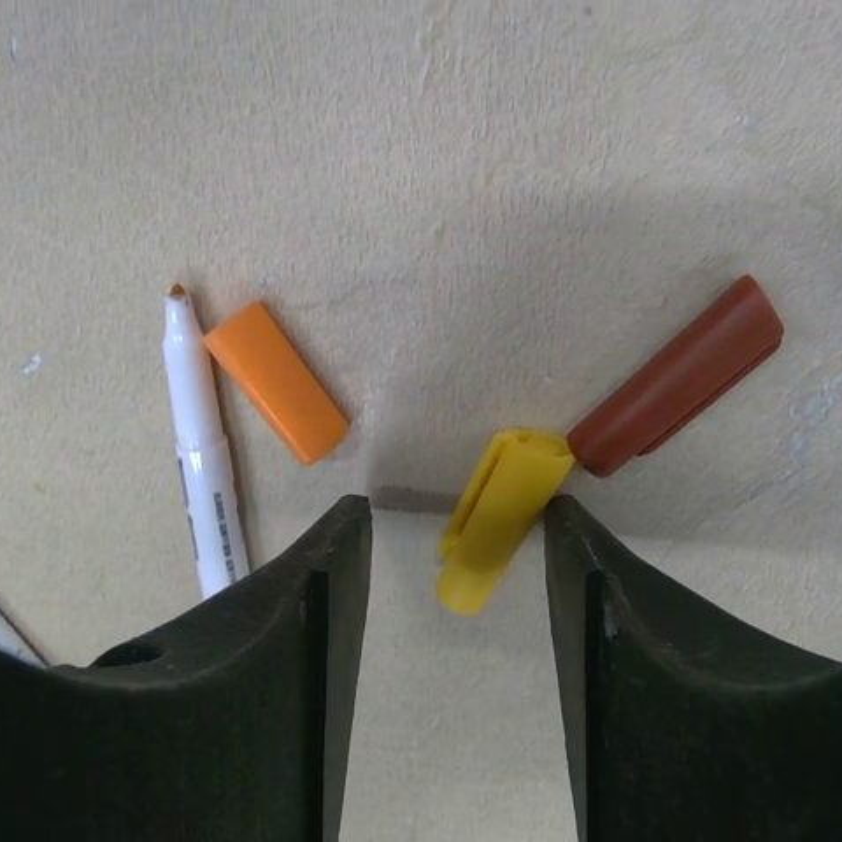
Prompt: Which side of the yellow cap near (502, 513), right or left, should a spoon go if it must sit between the yellow cap near (502, 513) and the orange cap near (276, 379) in the picture?
Response: left

Prompt: Viewing this image upside down (turned, not mirrored), which side of the yellow cap near (502, 513) is the orange cap near (276, 379) on, right or left?
Response: right

Prompt: Where, right or left, would the dark red-brown cap near (677, 372) be in a left-right mirrored copy of the picture?
Response: left

